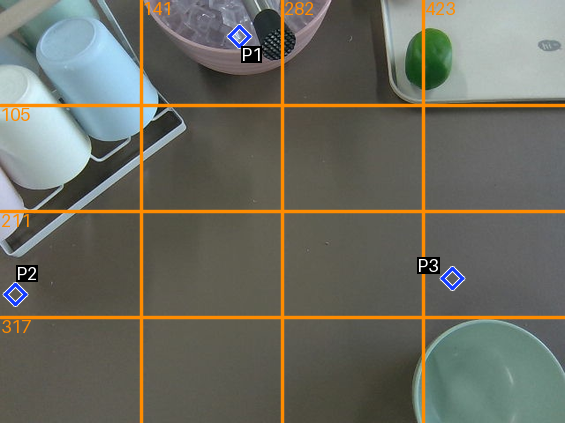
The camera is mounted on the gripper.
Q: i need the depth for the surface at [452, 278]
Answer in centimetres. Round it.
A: 42
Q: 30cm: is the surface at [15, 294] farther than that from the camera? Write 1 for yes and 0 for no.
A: 1
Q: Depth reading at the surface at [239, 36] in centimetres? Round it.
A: 43
